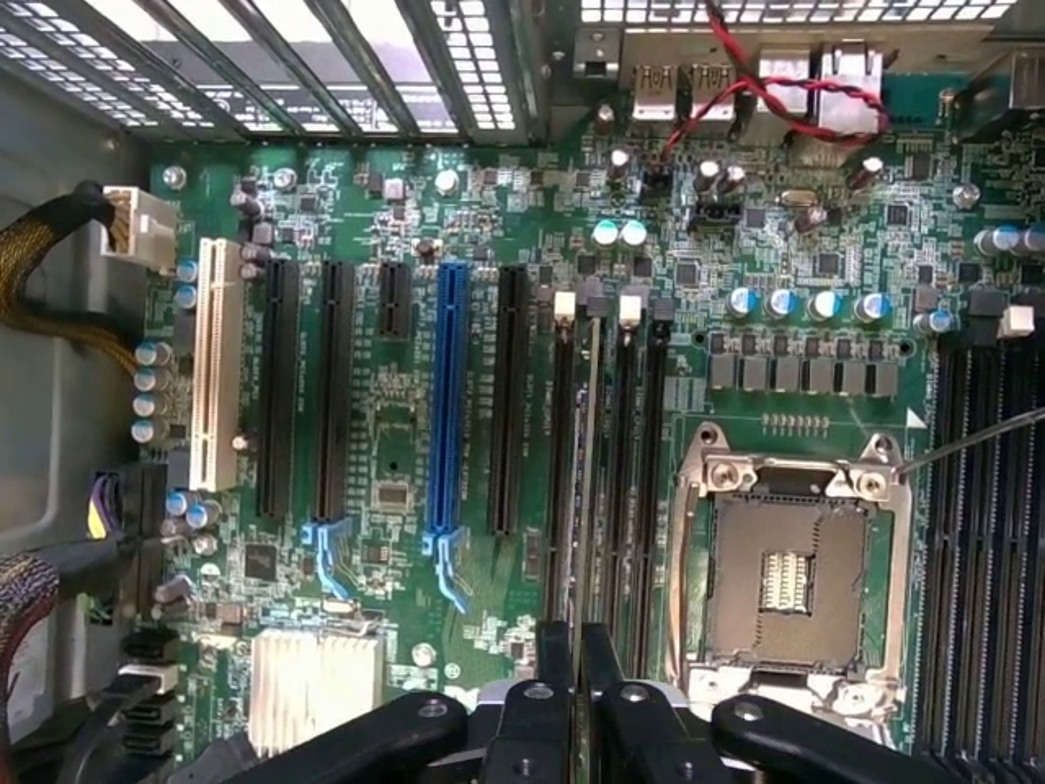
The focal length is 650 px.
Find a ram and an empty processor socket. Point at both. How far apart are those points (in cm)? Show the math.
Ram: pixel (583, 476), depth ~ 21.6 cm
Empty processor socket: pixel (795, 570), depth ~ 21.4 cm
Gap in the image plane ~ 7.8 cm
Depth gap = 21.6 - 21.4 = 0.2 cm
Straight-line distance = sqrt(gap in the image plane**2 + depth gap**2) = sqrt(7.8**2 + 0.2**2) = 7.8 cm
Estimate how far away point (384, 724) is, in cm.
8.7
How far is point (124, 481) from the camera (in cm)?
21.2
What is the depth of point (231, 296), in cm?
22.0
